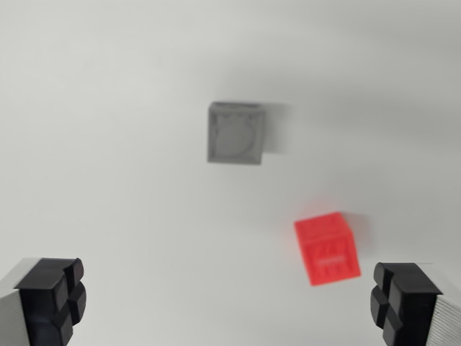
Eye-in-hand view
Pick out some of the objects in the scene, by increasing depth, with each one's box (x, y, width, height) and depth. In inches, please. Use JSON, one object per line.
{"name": "gray cube", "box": [208, 102, 57, 62], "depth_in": 13.7}
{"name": "red cube", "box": [295, 213, 65, 72], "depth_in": 15.0}

